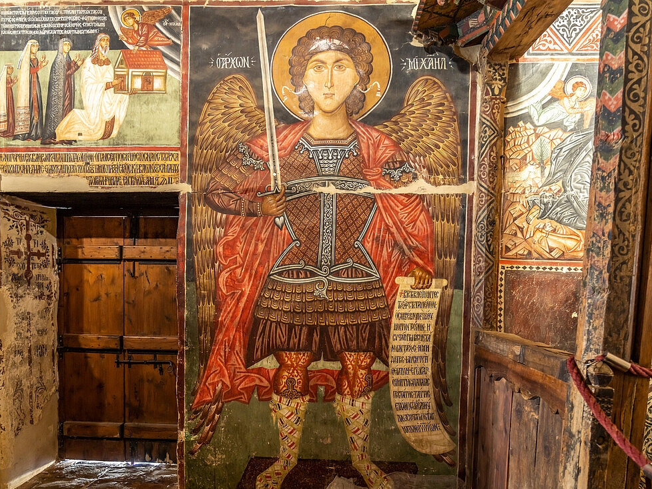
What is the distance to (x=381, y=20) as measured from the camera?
335 centimetres

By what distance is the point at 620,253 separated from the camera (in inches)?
66.7

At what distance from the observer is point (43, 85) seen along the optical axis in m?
3.41

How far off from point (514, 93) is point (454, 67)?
0.51m

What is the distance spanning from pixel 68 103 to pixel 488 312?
3.71 metres

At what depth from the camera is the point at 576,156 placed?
10.5 ft

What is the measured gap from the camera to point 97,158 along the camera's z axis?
11.2 ft

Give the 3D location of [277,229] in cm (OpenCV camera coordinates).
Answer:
(-38, -12, 335)

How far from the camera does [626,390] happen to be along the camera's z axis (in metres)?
1.71

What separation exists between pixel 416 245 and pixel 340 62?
158cm

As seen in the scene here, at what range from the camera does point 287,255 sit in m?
3.35

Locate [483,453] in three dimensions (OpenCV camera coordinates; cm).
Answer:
(108, 144, 288)

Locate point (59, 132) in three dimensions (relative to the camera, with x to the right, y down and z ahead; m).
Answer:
(-2.14, -0.90, 3.41)

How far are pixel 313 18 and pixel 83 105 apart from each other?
1.97m

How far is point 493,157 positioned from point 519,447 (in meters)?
2.02

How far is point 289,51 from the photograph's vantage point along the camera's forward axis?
133 inches

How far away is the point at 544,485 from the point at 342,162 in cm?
243

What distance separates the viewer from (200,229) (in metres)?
3.37
